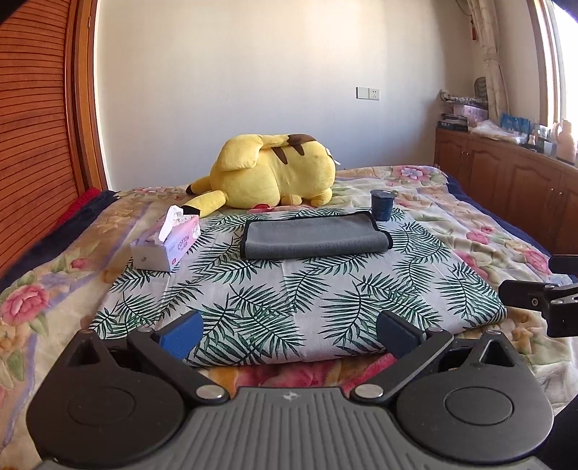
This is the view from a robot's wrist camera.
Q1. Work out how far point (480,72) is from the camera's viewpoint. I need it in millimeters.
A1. 1303 millimeters.

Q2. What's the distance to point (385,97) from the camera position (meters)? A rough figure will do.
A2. 1.51 meters.

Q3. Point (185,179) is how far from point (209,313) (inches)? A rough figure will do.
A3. 61 inches.

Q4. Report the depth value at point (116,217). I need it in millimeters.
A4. 658 millimeters.

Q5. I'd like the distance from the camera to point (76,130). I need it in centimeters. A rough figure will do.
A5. 62 centimeters.

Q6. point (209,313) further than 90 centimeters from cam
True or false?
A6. False.

